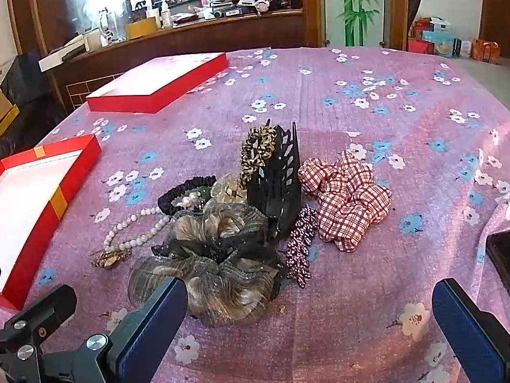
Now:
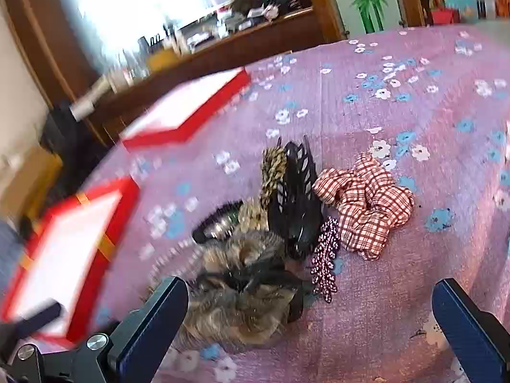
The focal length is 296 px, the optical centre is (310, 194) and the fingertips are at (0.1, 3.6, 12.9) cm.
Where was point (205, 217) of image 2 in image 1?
[172, 188]
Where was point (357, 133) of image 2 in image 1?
[335, 133]
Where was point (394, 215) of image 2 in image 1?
[375, 211]
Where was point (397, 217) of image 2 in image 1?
[377, 213]
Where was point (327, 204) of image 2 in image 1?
[308, 191]
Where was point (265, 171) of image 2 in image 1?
[252, 148]
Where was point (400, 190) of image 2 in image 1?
[382, 189]
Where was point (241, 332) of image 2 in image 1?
[222, 303]
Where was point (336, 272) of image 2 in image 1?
[310, 258]
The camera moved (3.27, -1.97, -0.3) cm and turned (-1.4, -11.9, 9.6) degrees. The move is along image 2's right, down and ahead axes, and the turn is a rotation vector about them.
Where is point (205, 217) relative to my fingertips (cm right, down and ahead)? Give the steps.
Match in image 1: (172, 188)
Lens distortion: too large to triangulate
Estimated depth: about 29.2 cm
Right of the camera: about -10.8 cm
Down from the camera: about 2.5 cm
Offset = (right, down, depth) - fingertips = (-10.8, 2.5, 29.2) - (0.1, 3.6, 12.9) = (-10.9, -1.1, 16.3) cm
Between the fingers? no
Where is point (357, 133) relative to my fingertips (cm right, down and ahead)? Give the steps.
Match in image 1: (335, 133)
Lens distortion: small
Without the rotation = (335, 133) rotated by (1.4, 11.9, -9.6) degrees = (387, 114)
Shift in x = 387 - 357 = 30 px
Pixels from centre = 387 - 310 = 77 px
Depth = (focal length * move right - pixels from centre * move ahead) / shift = (296 * 3.27 - 77 * (-0.3)) / 30 = (967.92 - (-23.1)) / 30 = 991.02 / 30 = 33.0 cm
Right of the camera: about 5.4 cm
Down from the camera: about -6.9 cm
Offset = (right, down, depth) - fingertips = (5.4, -6.9, 33.0) - (0.1, 3.6, 12.9) = (5.3, -10.5, 20.1) cm
Between the fingers? no
